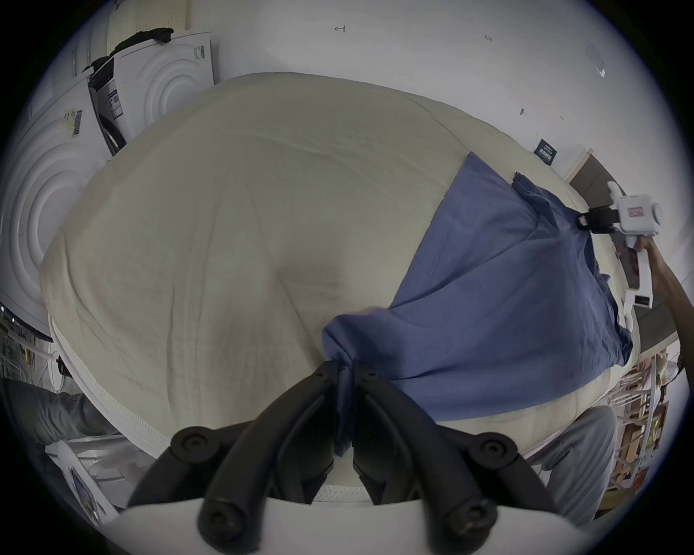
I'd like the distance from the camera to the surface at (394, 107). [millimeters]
381
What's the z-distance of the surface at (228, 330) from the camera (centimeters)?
12.1
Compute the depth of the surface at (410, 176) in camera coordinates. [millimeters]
223
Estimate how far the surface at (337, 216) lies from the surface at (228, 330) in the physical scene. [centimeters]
12.7
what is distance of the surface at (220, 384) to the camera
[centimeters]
10.5
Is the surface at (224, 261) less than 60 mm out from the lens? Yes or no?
No.
